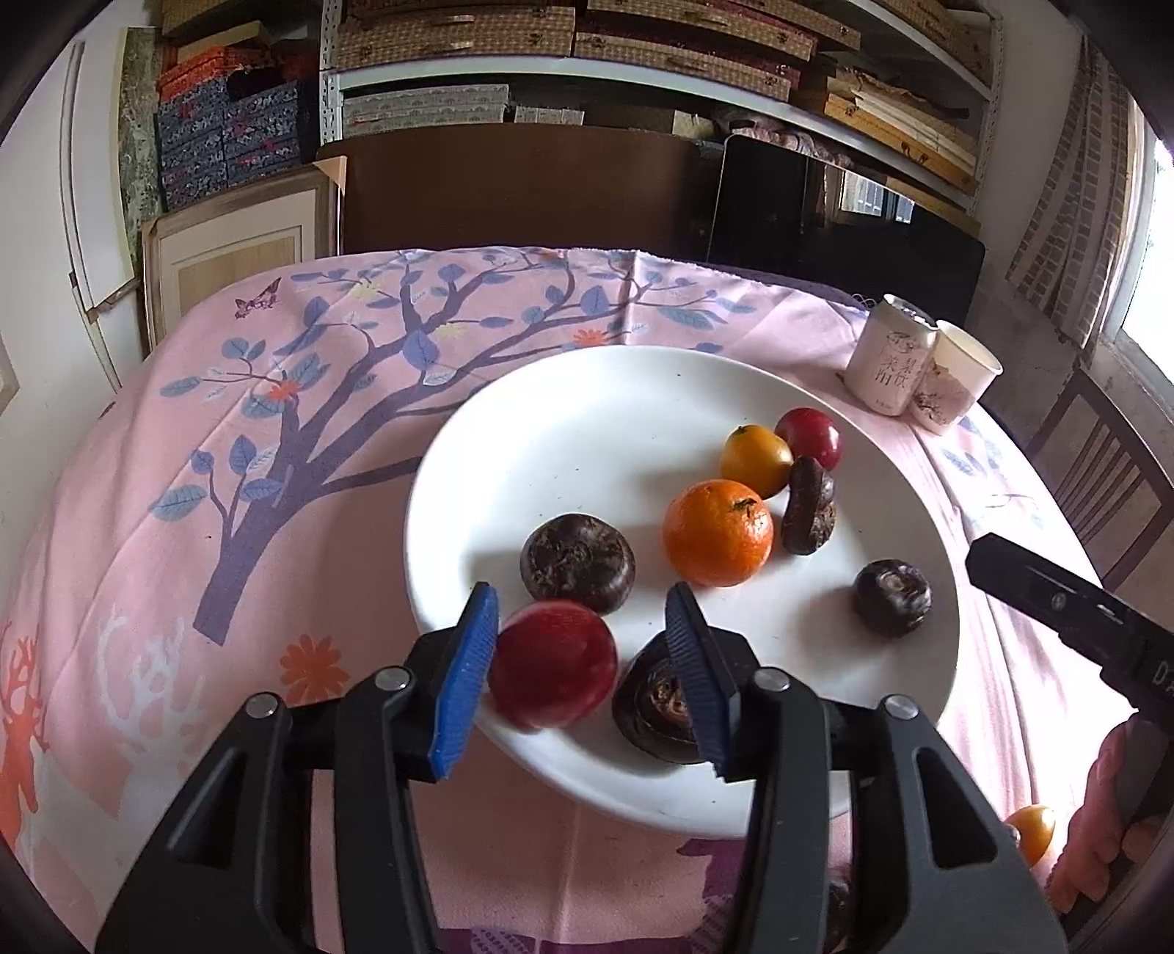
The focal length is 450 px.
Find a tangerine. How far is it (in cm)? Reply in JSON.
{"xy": [719, 528], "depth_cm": 16.3}
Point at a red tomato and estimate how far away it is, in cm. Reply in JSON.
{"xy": [552, 671], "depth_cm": 11.0}
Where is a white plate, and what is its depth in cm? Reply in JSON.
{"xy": [605, 432], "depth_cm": 24.3}
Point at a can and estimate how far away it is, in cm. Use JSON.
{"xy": [894, 346], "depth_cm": 27.6}
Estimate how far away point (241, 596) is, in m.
0.157
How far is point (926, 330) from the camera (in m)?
0.260
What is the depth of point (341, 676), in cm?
14.4
